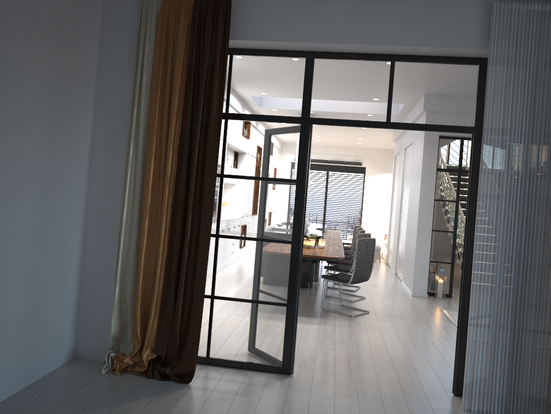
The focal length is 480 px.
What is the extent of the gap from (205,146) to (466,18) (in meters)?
2.23

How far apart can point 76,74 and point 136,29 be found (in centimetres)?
64

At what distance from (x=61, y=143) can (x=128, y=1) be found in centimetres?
134

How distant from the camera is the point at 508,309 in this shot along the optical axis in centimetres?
352

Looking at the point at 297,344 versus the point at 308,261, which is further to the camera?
the point at 308,261

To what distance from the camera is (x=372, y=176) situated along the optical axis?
16.3 meters

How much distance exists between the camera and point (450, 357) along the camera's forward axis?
4.80 m

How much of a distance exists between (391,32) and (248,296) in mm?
2421

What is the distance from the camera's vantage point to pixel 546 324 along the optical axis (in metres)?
3.48

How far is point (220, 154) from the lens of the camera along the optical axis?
4076 millimetres

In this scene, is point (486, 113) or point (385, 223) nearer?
point (486, 113)

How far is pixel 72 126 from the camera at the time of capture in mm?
3700

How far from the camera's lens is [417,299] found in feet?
25.0

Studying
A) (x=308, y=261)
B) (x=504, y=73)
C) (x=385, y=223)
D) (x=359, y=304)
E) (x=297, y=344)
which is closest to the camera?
(x=504, y=73)

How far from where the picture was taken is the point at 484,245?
3539mm

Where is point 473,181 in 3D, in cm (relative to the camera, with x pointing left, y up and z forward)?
(-158, 10, 381)

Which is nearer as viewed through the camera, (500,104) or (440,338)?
(500,104)

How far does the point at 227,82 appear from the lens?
407cm

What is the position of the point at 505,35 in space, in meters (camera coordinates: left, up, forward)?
(-1.72, 1.18, 3.56)

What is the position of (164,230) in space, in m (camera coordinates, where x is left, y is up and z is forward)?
(0.88, -0.29, 3.77)

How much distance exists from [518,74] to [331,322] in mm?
3507

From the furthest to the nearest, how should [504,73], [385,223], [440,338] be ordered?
1. [385,223]
2. [440,338]
3. [504,73]

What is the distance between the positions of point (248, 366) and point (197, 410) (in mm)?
857
